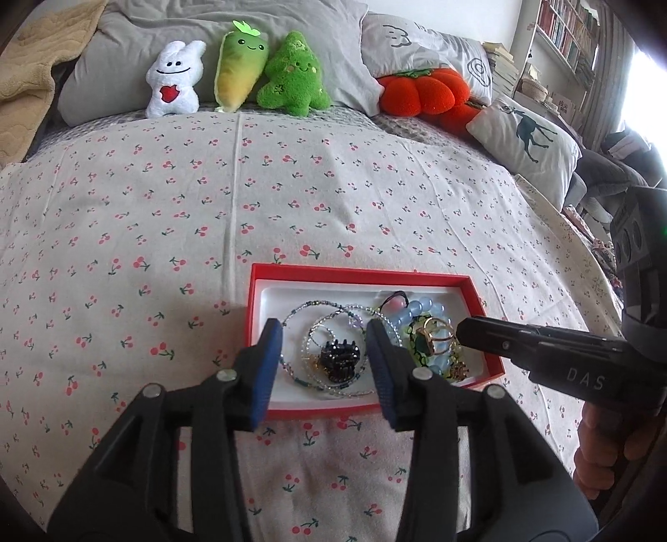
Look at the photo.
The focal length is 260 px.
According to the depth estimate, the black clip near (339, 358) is 140 mm from the camera.
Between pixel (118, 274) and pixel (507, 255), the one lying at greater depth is pixel (507, 255).
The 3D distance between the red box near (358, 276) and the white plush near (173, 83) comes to 496 mm.
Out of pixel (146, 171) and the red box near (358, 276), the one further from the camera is pixel (146, 171).
